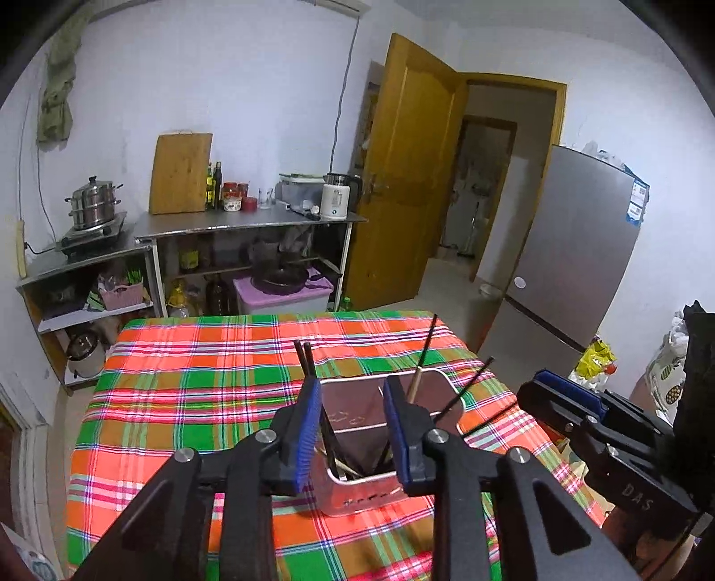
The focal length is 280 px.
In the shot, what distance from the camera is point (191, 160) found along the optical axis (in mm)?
1084

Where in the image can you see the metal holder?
(357,428)

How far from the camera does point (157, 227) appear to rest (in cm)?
93.9

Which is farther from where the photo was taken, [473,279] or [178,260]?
[473,279]

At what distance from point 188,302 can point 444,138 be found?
2016 mm

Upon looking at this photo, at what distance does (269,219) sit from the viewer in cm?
123.2

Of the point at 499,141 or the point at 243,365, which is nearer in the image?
the point at 243,365

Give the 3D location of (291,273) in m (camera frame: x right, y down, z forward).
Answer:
(-0.349, -0.218, 1.492)

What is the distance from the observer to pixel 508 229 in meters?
2.558

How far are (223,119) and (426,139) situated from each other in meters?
1.275

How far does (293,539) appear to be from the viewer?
0.714 ft

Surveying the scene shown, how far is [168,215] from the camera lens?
3.641 feet

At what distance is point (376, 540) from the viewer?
9.12 inches

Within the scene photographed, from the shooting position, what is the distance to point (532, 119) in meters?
1.882

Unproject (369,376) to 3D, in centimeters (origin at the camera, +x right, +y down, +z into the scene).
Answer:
(1.6, 6.6, 27.5)

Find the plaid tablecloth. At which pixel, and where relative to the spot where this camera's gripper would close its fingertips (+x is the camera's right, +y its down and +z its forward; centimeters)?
(201,380), offset (-23.9, 7.2, 24.3)

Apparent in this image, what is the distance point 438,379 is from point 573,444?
0.650 ft

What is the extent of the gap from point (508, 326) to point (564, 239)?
49.3cm

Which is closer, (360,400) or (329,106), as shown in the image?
(360,400)
